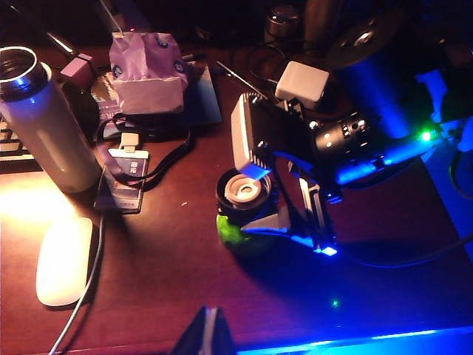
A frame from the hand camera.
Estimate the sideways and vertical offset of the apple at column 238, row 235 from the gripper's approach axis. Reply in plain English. In the gripper's frame, pointing the fingers straight at the apple at column 238, row 235 calls for a shift of 0.2 cm to the right and 16.7 cm down.
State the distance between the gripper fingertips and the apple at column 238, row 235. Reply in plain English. Approximately 29.5 cm.
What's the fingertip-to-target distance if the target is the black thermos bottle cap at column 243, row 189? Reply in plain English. Roughly 27.7 cm.
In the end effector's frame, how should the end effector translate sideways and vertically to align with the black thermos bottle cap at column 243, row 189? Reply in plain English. You'd move 0.8 cm to the right and 11.1 cm down.
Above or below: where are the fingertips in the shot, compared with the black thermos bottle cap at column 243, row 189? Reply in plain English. The fingertips appear below the black thermos bottle cap at column 243, row 189 in the shot.
